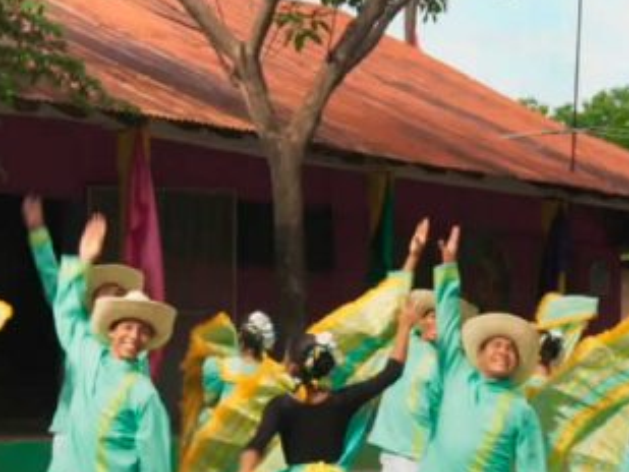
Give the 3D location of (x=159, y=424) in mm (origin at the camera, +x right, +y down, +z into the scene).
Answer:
(-613, 747, 7665)

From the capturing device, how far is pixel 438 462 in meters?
8.04

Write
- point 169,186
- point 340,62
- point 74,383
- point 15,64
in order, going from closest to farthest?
point 74,383, point 15,64, point 340,62, point 169,186

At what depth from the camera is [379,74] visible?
71.7ft

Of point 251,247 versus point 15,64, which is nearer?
point 15,64

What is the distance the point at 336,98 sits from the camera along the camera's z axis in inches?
712

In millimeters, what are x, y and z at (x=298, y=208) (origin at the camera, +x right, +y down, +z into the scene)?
(-112, -188, 13295)

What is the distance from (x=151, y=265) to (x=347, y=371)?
398 cm

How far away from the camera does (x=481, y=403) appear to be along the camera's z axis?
8015 mm

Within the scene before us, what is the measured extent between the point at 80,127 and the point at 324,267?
12.2 feet

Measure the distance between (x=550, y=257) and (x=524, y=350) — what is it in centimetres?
1048

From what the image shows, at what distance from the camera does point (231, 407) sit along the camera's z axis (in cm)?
852

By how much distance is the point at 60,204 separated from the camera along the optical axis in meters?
15.4

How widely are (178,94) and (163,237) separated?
6.70ft

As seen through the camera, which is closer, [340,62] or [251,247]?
[340,62]

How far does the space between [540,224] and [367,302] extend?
12446 mm

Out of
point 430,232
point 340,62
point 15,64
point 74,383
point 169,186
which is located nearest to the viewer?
point 74,383

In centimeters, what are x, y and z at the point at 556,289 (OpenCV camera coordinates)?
(229, 51, 1843)

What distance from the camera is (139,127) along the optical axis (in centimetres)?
1294

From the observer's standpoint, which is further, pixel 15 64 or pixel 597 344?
pixel 15 64

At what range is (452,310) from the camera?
8147mm

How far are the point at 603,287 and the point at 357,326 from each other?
14591mm

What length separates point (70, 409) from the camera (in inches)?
308
